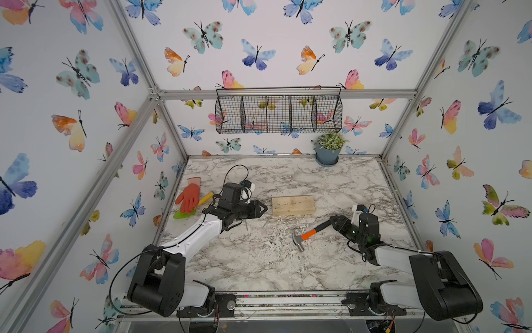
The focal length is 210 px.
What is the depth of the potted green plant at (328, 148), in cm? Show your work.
Actual size: about 12.7 cm
Edges: (317, 144), (340, 153)
Size in pixels = sqrt((340 - 317)^2 + (153 - 144)^2) = 25 px
Distance from the camera = focal length * actual size / size in pixels = 210 * 12.7 / 25 = 106.7 cm
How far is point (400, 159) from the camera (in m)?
1.123
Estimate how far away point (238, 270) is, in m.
0.838
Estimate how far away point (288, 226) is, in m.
0.956
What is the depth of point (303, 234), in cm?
92.6
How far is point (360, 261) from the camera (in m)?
0.857
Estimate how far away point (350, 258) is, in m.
0.865
